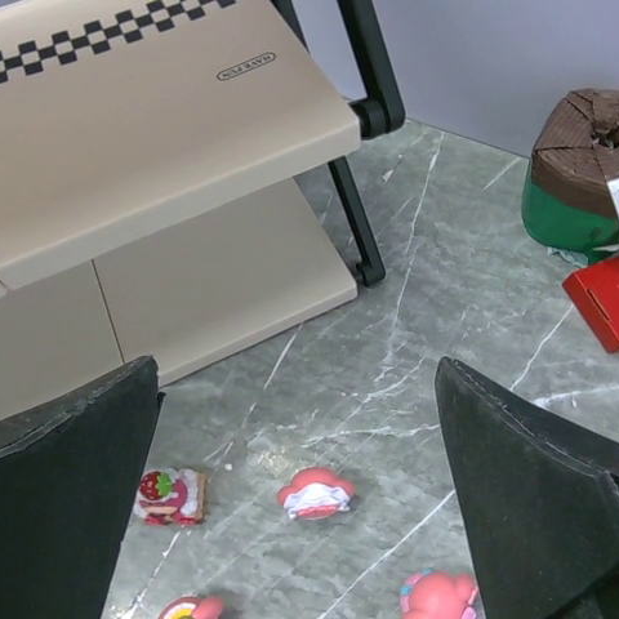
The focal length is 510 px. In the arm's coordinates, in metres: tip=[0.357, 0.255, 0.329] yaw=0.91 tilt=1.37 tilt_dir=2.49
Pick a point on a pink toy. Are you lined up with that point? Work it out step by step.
Pink toy: at (317, 493)
Going straight down, the gripper lands at: (336, 495)
Gap right in the image: about -0.013 m
Gap up in the image: about 0.002 m
Image right, in the arm's axes = (cos(yaw), sin(yaw)) = (cos(0.91), sin(0.91)) = (0.614, 0.790)
Image up, in the arm's axes = (-sin(yaw), cos(yaw)) = (-0.790, 0.614)
Move = gap right * image right + gap up * image up = -0.013 * (0.614, 0.790) + 0.002 * (-0.790, 0.614) = (-0.010, -0.009) m
Goal = tip + move = (0.357, 0.255) + (-0.010, -0.009) = (0.347, 0.246) m
Distance to move = sqrt((-0.010)^2 + (-0.009)^2) = 0.013 m
Lined up (within 0.02 m)? 0.013 < 0.02, so yes
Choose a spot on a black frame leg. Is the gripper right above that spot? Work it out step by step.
Black frame leg: at (372, 267)
Going straight down, the gripper lands at: (336, 495)
Gap right in the image: about 0.038 m
Gap up in the image: about 0.216 m
Image right, in the arm's axes = (cos(yaw), sin(yaw)) = (cos(0.91), sin(0.91)) = (0.614, 0.790)
Image up, in the arm's axes = (-sin(yaw), cos(yaw)) = (-0.790, 0.614)
Move = gap right * image right + gap up * image up = 0.038 * (0.614, 0.790) + 0.216 * (-0.790, 0.614) = (-0.147, 0.163) m
Goal = tip + move = (0.357, 0.255) + (-0.147, 0.163) = (0.210, 0.418) m
Distance to move = sqrt((-0.147)^2 + 0.163^2) = 0.219 m
Lined up (within 0.02 m)? 0.219 >= 0.02, so no
